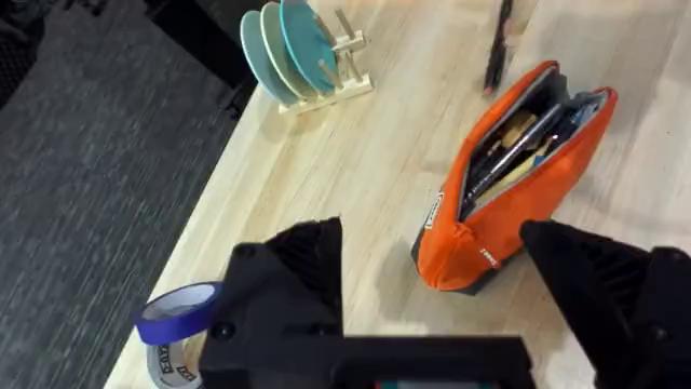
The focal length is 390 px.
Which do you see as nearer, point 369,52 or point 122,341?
point 369,52

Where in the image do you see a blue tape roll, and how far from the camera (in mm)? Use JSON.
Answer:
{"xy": [178, 325], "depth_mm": 401}

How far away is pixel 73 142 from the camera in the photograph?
2057 millimetres

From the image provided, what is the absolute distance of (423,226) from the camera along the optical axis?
413 millimetres

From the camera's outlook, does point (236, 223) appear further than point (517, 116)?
Yes

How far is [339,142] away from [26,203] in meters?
2.277

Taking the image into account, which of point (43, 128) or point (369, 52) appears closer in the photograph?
point (369, 52)

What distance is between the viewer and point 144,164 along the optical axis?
1.831 meters

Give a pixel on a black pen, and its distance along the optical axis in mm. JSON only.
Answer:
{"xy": [497, 49], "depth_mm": 436}

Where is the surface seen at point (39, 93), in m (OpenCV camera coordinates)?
(-1.758, -0.608, 2.278)

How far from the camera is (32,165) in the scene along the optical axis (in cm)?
212.4

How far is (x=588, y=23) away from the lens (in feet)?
1.371

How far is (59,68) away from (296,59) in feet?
8.254

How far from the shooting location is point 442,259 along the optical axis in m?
0.328

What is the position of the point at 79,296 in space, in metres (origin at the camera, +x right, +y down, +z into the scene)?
(-1.173, 0.438, 1.751)

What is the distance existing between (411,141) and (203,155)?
4.728 ft

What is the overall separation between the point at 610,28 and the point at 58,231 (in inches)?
89.16

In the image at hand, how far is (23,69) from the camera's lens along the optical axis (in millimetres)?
2369

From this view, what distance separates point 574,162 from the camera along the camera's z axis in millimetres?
314
